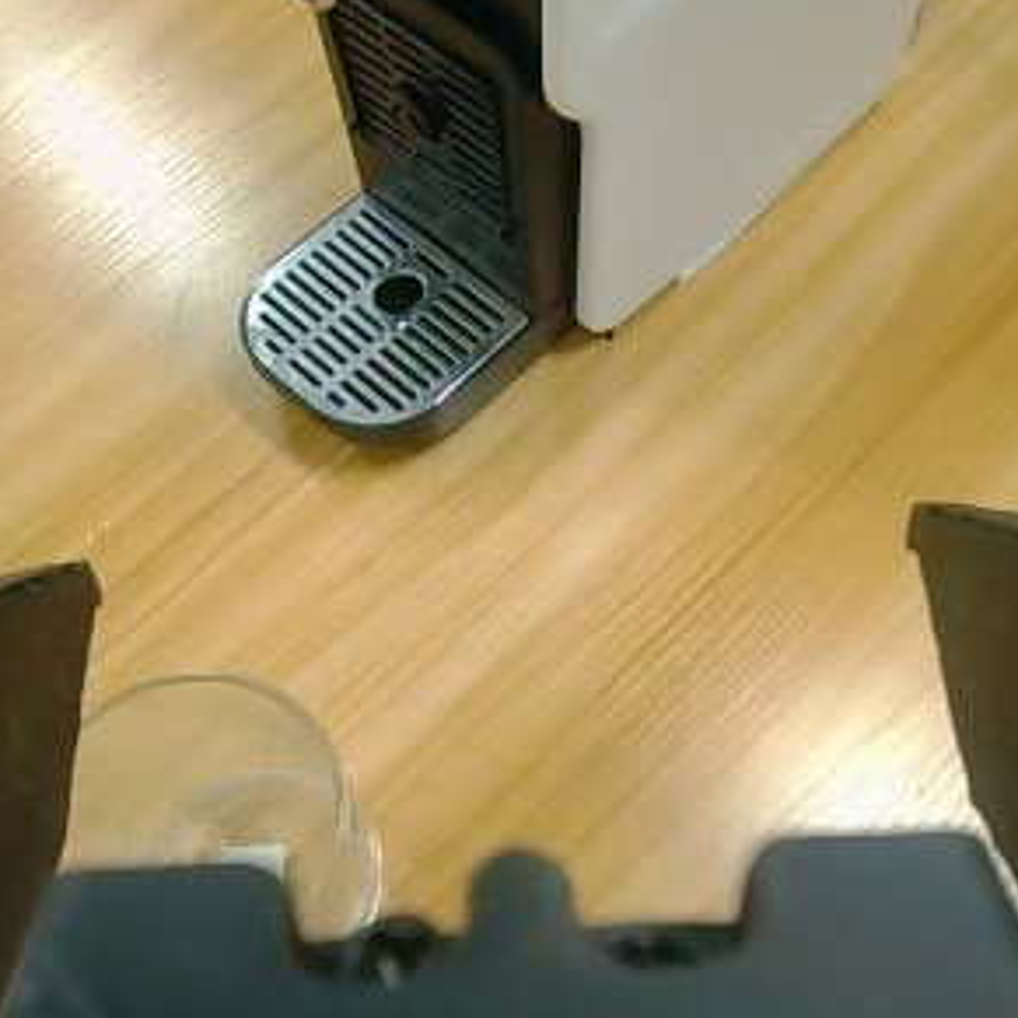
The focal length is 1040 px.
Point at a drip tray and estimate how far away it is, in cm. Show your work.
Position in the image: (369, 323)
Endpoints: (284, 258), (477, 403)
Span in pixels = sqrt((477 - 284)^2 + (403 - 258)^2) = 241 px
Actual span: about 8.6 cm
Distance from the camera = focal length * actual span / span in pixels = 1040 * 8.6 / 241 = 37.1 cm
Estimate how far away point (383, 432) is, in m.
0.341
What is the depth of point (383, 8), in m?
0.280
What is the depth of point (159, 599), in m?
0.344
